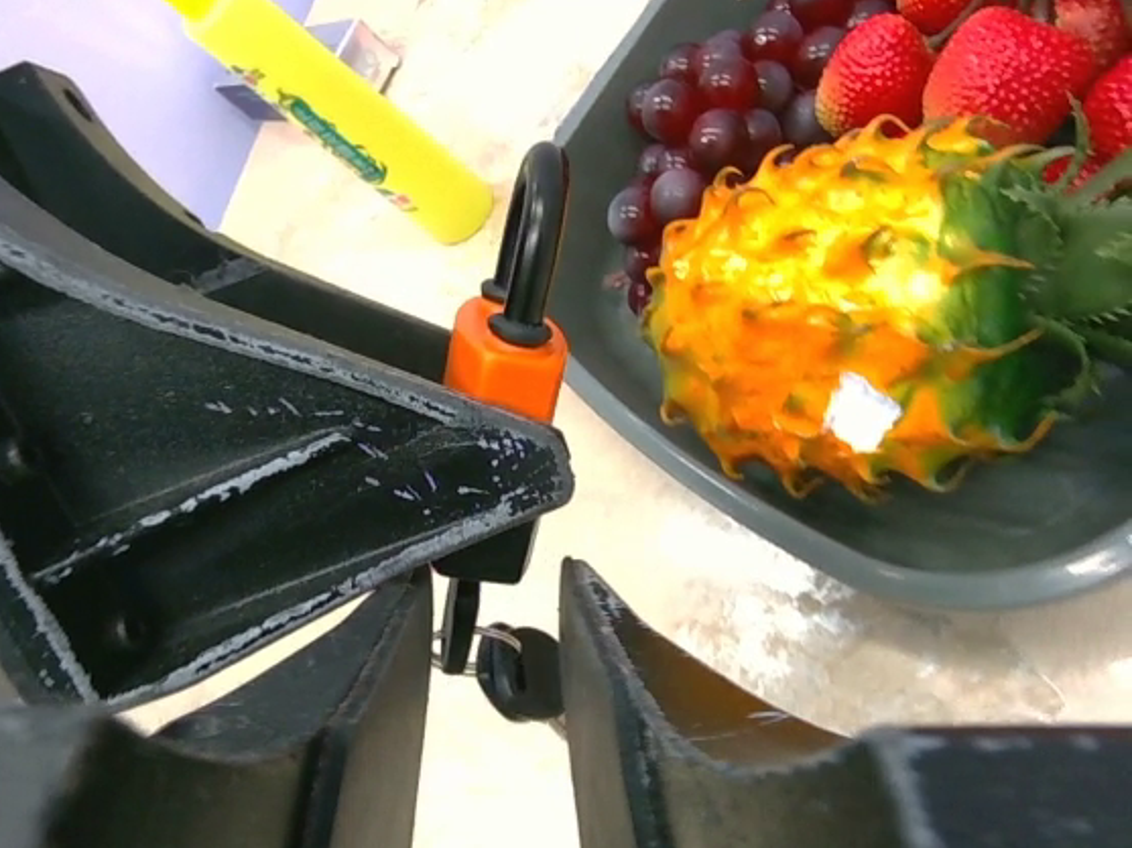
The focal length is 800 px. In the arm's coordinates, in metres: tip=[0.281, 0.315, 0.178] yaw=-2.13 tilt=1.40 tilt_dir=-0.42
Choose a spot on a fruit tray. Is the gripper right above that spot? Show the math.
Fruit tray: pixel (1035, 529)
Going straight down, the gripper lands at: (490, 578)
Gap right in the image ≈ 0.076 m
Gap up in the image ≈ 0.042 m
Image right, in the arm's axes = (cos(yaw), sin(yaw)) = (cos(-2.13), sin(-2.13)) = (-0.531, -0.848)
Image up, in the arm's axes = (-sin(yaw), cos(yaw)) = (0.848, -0.531)
Move = gap right × image right + gap up × image up = 0.076 × (-0.531, -0.848) + 0.042 × (0.848, -0.531) = (-0.005, -0.087) m
New position = tip + move = (0.281, 0.315) + (-0.005, -0.087) = (0.276, 0.228) m
Distance to move = √((-0.005)² + (-0.087)²) = 0.087 m
Lined up (within 0.02 m)? 0.087 ≥ 0.02, so no
